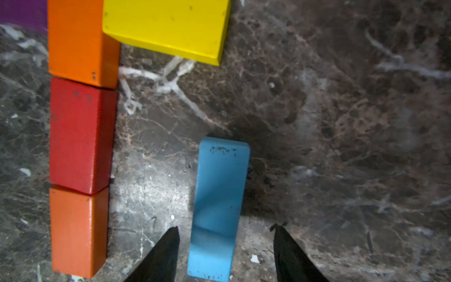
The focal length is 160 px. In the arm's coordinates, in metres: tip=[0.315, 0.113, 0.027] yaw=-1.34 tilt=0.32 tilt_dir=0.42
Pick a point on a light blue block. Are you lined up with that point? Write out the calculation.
Light blue block: pixel (219, 195)
Spot straight below the gripper: (224, 232)
Gap right in the picture ≈ -0.003 m
Gap up in the picture ≈ 0.023 m
Picture right, in the arm's axes = (cos(yaw), sin(yaw)) = (cos(-1.34), sin(-1.34)) = (0.229, -0.973)
Picture up, in the arm's axes = (-sin(yaw), cos(yaw)) = (0.973, 0.229)
Move = gap right · picture right + gap up · picture up = -0.003 · (0.229, -0.973) + 0.023 · (0.973, 0.229) = (0.022, 0.008) m
Goal = tip + move = (0.315, 0.113) + (0.022, 0.008) = (0.337, 0.121) m
Distance to move = √(0.022² + 0.008²) = 0.023 m
Lined up (within 0.02 m)? 0.023 ≥ 0.02, so no
